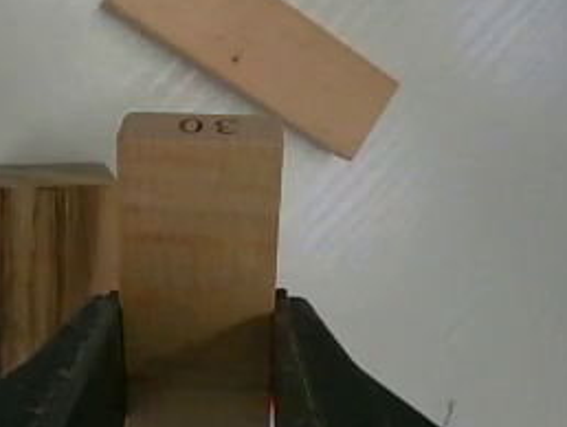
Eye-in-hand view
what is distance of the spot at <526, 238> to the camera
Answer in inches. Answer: It's about 10.5in away.
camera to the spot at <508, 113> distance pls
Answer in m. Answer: Roughly 0.254m from the viewpoint.
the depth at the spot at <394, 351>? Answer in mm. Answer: 260mm.
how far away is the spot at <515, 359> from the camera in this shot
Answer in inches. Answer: 10.8in from the camera.
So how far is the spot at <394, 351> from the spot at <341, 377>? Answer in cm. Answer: Approximately 16.2cm.
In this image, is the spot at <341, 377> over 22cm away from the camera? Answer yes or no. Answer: no
